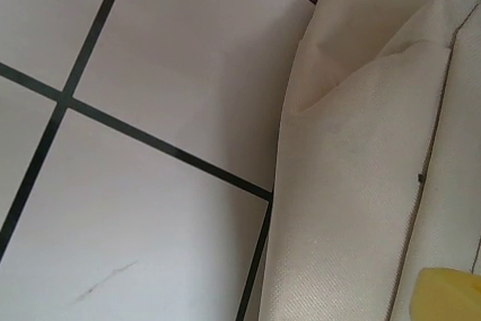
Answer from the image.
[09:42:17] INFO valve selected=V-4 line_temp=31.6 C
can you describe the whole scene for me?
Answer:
a pale tiled floor with dark grout lines fills the left side, with a faint scuff mark on one tile. on the right there's a beige fabric item with a seam running along it and a small dark spot by the seam. a bit of something yellow pokes in at the bottom right corner.
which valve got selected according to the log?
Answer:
valve V-4
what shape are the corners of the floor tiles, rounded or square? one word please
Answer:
square
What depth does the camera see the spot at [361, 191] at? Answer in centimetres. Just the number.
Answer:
14.7
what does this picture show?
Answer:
a beige, seamed fabric item lying on a white tiled floor with dark grout, with a yellow object partly visible in the bottom right corner.
